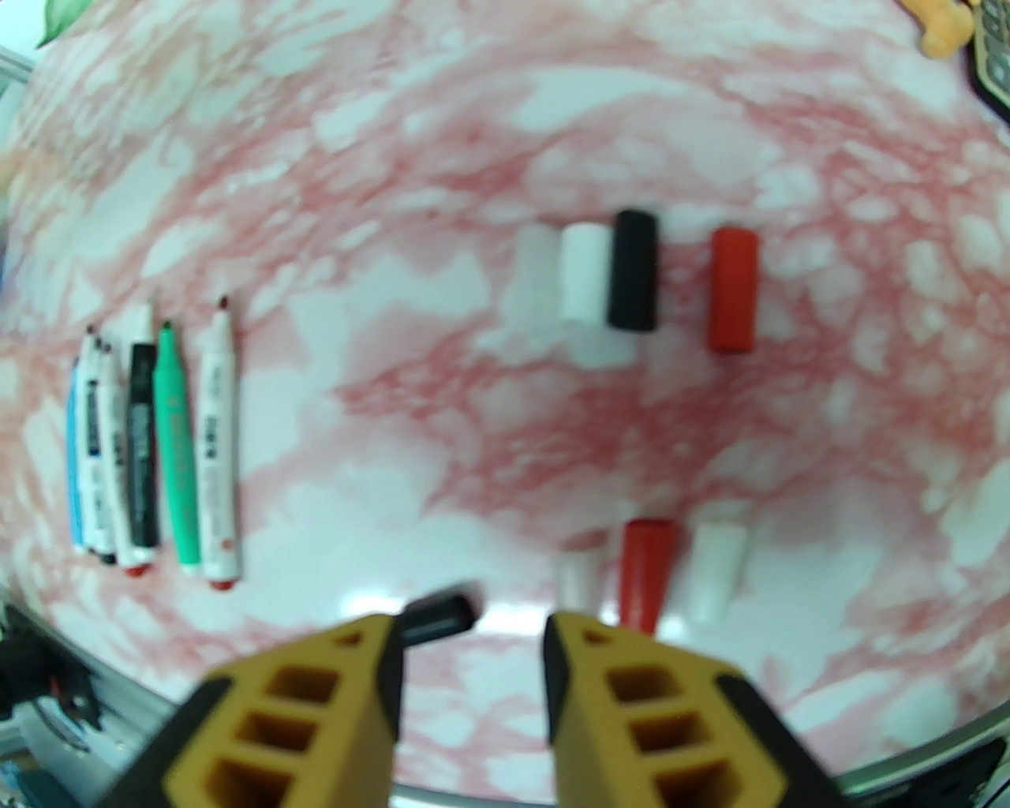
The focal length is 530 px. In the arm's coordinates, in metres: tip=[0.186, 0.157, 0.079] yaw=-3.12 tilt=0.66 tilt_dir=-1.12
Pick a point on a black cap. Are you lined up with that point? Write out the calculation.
Black cap: pixel (439, 614)
Going straight down, the gripper lands at: (559, 553)
Gap right in the image ≈ -0.038 m
Gap up in the image ≈ -0.021 m
Image right, in the arm's axes = (cos(yaw), sin(yaw)) = (cos(-3.12), sin(-3.12)) = (-1.000, -0.022)
Image up, in the arm's axes = (-sin(yaw), cos(yaw)) = (0.022, -1.000)
Move = gap right × image right + gap up × image up = -0.038 × (-1.000, -0.022) + (-0.021) × (0.022, -1.000) = (0.038, 0.022) m
Goal = tip + move = (0.186, 0.157) + (0.038, 0.022) = (0.224, 0.179) m
Length of the move = √(0.038² + 0.022²) = 0.044 m
Lined up (within 0.02 m)? 0.044 ≥ 0.02, so no
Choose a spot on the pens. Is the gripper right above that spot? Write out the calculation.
Pens: pixel (149, 449)
Going straight down, the gripper lands at: (559, 553)
Gap right in the image ≈ -0.197 m
Gap up in the image ≈ 0.032 m
Image right, in the arm's axes = (cos(yaw), sin(yaw)) = (cos(-3.12), sin(-3.12)) = (-1.000, -0.022)
Image up, in the arm's axes = (-sin(yaw), cos(yaw)) = (0.022, -1.000)
Move = gap right × image right + gap up × image up = -0.197 × (-1.000, -0.022) + 0.032 × (0.022, -1.000) = (0.198, -0.028) m
Goal = tip + move = (0.186, 0.157) + (0.198, -0.028) = (0.384, 0.129) m
Length of the move = √(0.198² + (-0.028)²) = 0.200 m
Lined up (within 0.02 m)? 0.200 ≥ 0.02, so no
